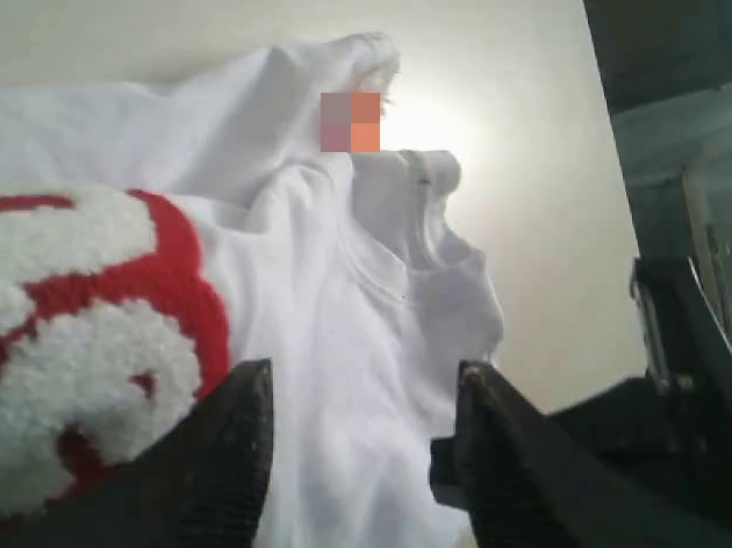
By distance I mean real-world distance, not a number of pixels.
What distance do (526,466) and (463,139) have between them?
0.323 meters

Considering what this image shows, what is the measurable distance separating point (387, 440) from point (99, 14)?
0.611 feet

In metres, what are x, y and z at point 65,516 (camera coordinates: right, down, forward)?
(-0.034, 0.027, 0.066)

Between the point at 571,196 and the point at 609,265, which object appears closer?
the point at 571,196

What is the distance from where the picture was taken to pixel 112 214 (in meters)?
0.121

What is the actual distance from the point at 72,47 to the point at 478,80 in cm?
30.7

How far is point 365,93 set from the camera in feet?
0.834

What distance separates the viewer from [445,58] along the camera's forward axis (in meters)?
0.374

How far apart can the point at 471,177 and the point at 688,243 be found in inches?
61.19

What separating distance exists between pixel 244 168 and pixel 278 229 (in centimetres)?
2.5

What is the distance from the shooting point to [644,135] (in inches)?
77.16

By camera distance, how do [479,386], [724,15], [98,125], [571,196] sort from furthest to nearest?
[724,15], [571,196], [98,125], [479,386]

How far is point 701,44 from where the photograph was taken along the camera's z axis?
2.326m

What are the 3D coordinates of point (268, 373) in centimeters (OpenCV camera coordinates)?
(-1.9, 1.9, 11.0)

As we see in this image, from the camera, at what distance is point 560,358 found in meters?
0.483

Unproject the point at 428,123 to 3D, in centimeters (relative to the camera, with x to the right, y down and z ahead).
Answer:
(3.7, -9.1, 34.1)

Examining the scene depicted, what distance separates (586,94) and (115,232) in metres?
0.660

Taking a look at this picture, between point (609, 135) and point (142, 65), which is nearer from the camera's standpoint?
point (142, 65)

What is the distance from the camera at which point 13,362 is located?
0.097 metres

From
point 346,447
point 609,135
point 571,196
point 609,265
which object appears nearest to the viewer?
point 346,447

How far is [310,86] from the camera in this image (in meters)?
0.218

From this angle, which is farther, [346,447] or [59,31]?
[346,447]

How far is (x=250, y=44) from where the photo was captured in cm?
22.8
